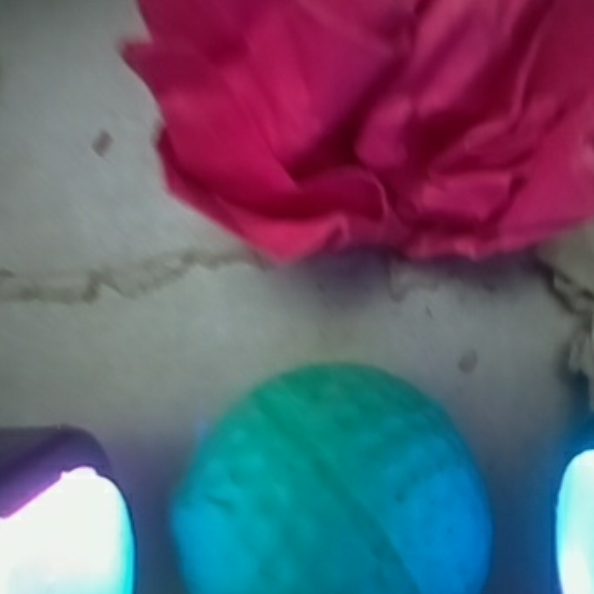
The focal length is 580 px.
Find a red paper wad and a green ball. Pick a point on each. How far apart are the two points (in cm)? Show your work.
Red paper wad: at (413, 91), depth ≈ 5.8 cm
Green ball: at (331, 518), depth ≈ 5.8 cm
Difference in the image plane ≈ 4.4 cm
Depth difference = 5.8 - 5.8 = 0.0 cm
Total distance = √(difference in the image plane² + depth difference²) = √(4.4² + 0.0²) = 4.4 cm
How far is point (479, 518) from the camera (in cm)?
6.4
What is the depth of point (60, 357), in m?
0.093
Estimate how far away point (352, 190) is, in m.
0.065
